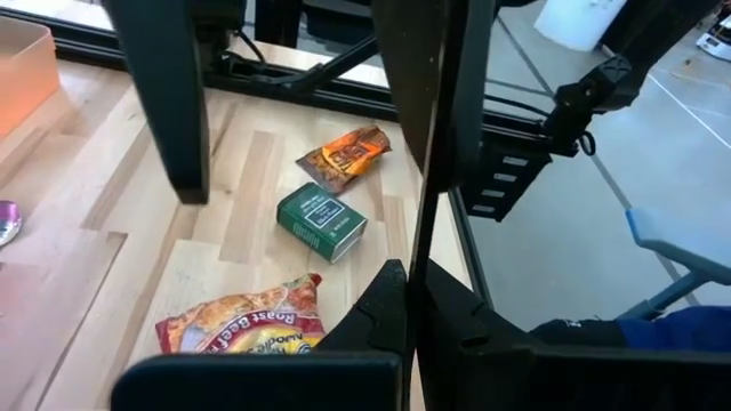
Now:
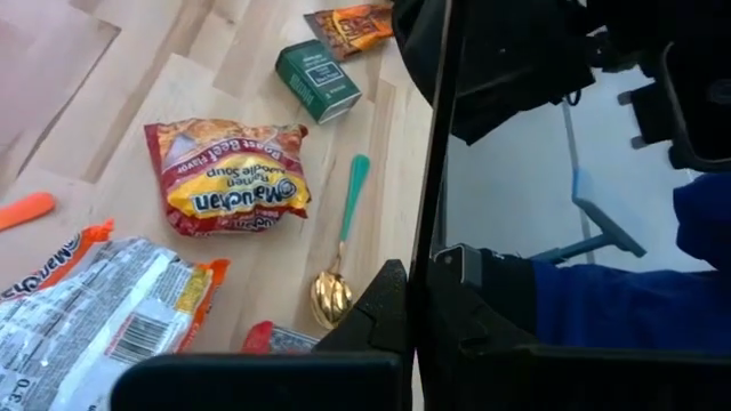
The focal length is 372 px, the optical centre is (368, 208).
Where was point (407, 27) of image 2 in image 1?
moved
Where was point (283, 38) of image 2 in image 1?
[280, 188]
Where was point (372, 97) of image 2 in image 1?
[380, 216]
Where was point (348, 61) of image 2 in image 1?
[347, 190]
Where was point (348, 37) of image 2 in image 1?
[342, 166]
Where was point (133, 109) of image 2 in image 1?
[142, 311]
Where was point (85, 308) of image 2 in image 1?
out of view
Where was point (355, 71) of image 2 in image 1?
[356, 197]
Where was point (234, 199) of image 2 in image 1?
hidden
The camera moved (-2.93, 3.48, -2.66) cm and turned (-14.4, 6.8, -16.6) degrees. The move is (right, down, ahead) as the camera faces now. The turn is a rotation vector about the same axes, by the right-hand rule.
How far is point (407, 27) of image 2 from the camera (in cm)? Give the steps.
In image 1: it moved, so can't triangulate
Depth ~ 14.6 cm
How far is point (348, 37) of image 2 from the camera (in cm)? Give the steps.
In image 1: (342, 166)
Lens distortion: small
Without the rotation = (342, 166) rotated by (14.4, -6.8, 16.6) degrees = (323, 53)
Disparity in x = 323 - 348 = -25 px
Pixels from centre = 323 - 368 = -45 px
Depth = (focal length * move right - pixels from centre * move ahead) / disparity = (372 * (-2.93) - (-45) * (-2.66)) / (-25) = (-1089.96 - 119.7) / (-25) = -1209.66 / (-25) = 48.4 cm
